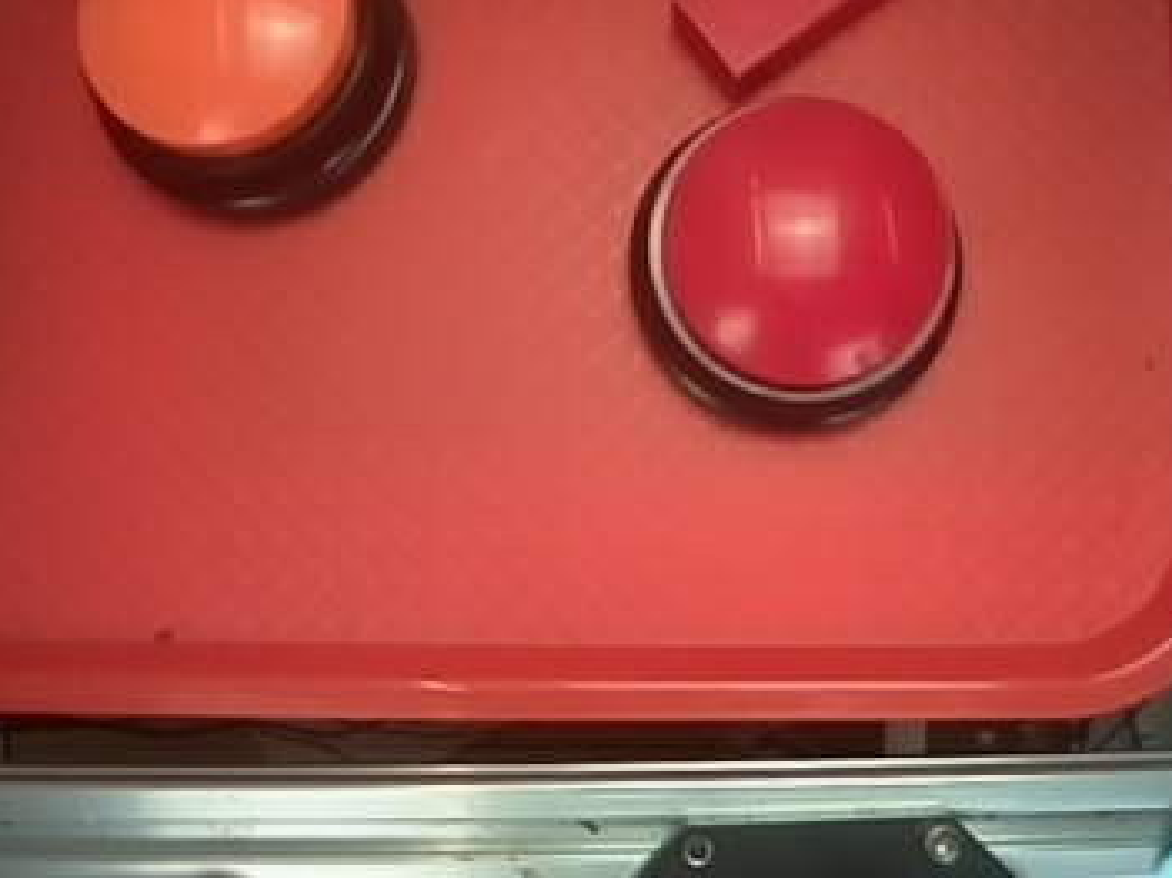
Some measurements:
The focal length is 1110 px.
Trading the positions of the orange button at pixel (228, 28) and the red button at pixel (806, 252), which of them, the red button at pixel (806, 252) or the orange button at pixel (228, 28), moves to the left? the red button
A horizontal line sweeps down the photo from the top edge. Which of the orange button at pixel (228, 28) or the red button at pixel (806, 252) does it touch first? the orange button
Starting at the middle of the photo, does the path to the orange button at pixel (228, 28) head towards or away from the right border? away from
